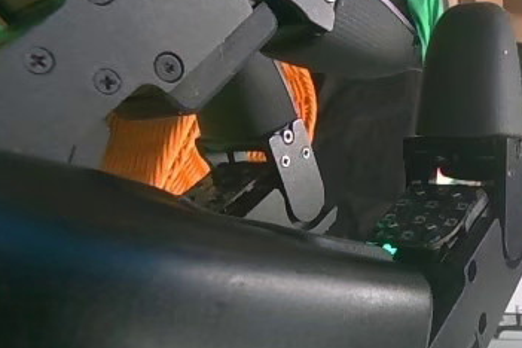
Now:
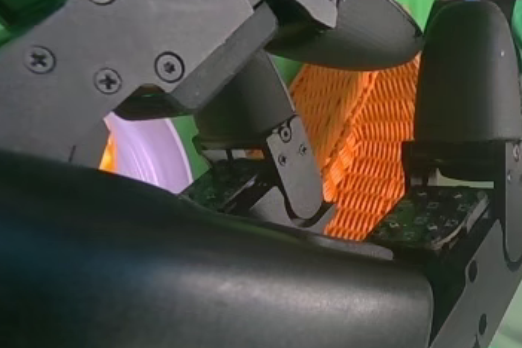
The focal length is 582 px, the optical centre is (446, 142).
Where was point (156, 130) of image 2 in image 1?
hidden
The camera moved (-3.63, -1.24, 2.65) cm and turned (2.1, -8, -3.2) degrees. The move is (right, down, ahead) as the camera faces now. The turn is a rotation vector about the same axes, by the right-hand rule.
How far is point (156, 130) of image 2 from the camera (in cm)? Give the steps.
Match in image 1: hidden, so can't triangulate
Depth by eye ≈ 31.7 cm
